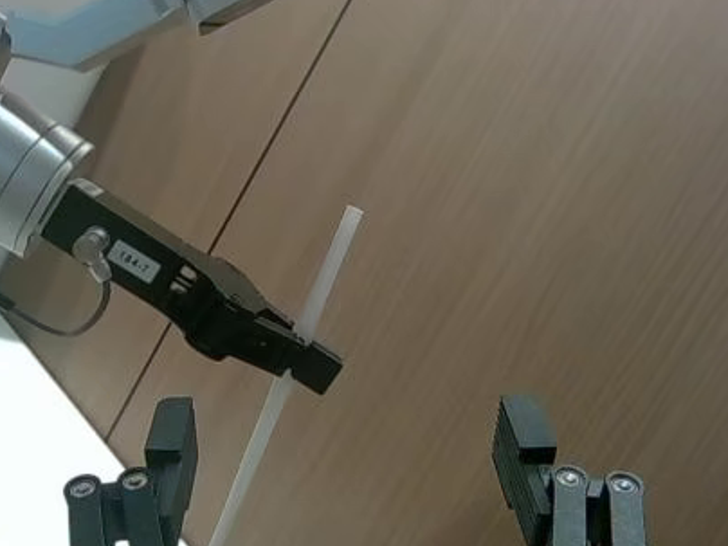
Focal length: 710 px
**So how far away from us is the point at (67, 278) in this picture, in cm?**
100.2 cm

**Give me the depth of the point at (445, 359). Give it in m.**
0.546 m

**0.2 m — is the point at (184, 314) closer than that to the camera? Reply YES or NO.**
NO

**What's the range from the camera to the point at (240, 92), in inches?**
32.9 in

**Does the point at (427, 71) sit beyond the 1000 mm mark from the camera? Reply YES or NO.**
NO

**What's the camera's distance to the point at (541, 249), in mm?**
533 mm

